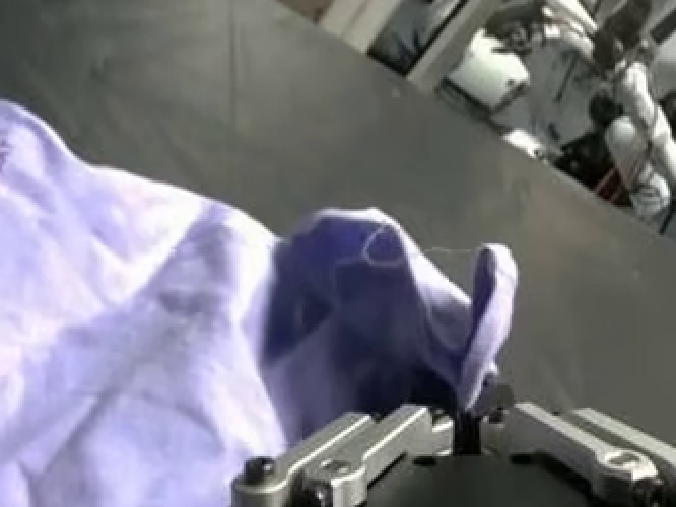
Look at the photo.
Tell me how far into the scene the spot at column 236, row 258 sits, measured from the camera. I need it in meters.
Estimated at 0.290 m.
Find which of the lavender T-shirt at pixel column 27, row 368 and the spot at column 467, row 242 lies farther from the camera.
The spot at column 467, row 242 is further.
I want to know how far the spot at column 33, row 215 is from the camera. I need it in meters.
Approximately 0.269 m.
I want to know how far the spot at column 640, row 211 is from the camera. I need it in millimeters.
Its depth is about 2165 mm.
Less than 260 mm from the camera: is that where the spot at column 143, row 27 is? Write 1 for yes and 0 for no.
0
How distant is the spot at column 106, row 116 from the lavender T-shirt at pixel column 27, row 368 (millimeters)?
About 146 mm, straight-line.
